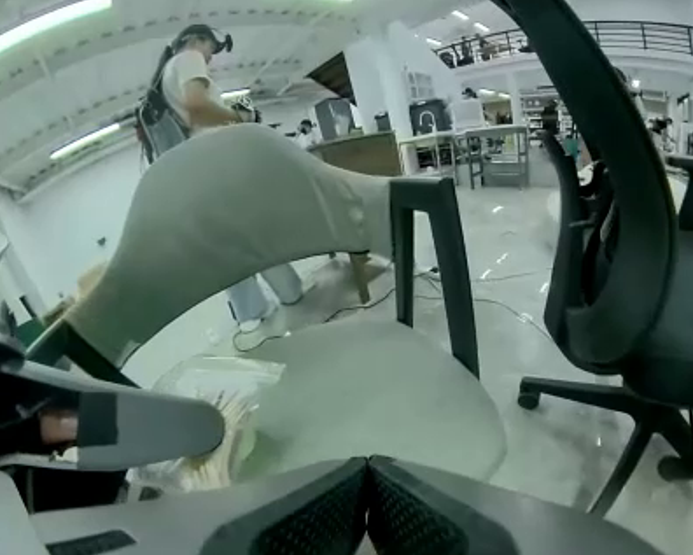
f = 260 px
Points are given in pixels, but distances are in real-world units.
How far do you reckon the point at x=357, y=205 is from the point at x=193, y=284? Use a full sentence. The point at x=357, y=205 and the point at x=193, y=284 sit about 31.2 centimeters from each other.
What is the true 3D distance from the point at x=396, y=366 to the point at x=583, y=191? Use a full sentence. The distance separating the point at x=396, y=366 and the point at x=583, y=191 is roughly 37.2 centimeters.
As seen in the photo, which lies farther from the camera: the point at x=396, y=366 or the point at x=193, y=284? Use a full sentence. Of the point at x=396, y=366 and the point at x=193, y=284, the camera is farther from the point at x=193, y=284.
